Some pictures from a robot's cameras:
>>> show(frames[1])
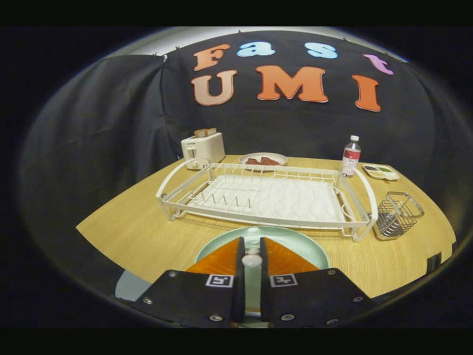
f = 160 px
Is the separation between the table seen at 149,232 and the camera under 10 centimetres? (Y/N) N
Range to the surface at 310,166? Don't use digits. sixty-five centimetres
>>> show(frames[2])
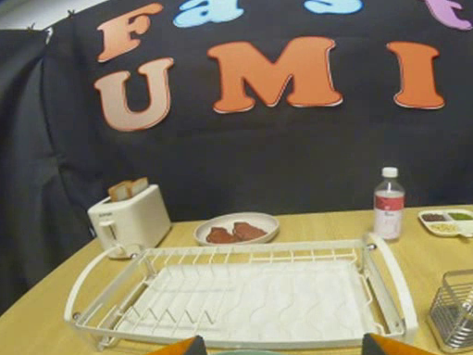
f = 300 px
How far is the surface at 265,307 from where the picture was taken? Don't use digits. thirty-nine centimetres
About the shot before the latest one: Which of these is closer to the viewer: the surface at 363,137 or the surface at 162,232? the surface at 162,232
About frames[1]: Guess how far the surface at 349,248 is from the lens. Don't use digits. twenty-one centimetres
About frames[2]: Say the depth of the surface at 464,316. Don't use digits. twenty-one centimetres
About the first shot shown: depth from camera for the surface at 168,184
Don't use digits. fifty-three centimetres
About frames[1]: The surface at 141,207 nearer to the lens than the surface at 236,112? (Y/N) Y
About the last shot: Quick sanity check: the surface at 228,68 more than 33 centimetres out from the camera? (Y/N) Y
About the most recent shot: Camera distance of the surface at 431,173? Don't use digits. seventy-four centimetres
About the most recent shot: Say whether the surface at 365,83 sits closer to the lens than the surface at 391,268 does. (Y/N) N
